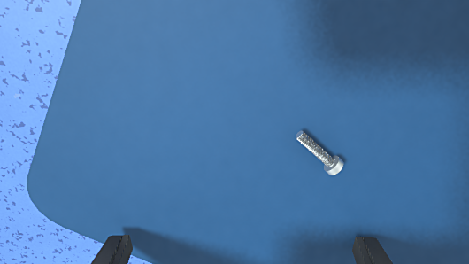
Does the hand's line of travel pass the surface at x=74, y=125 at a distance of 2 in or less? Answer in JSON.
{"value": false}
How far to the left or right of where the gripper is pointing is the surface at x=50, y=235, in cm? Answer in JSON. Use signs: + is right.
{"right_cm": -7.2}
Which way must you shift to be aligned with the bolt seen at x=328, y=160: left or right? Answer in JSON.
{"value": "right"}
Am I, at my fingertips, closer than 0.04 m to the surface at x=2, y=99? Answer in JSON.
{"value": false}
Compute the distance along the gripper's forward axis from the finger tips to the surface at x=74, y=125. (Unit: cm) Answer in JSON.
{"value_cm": 0.5}
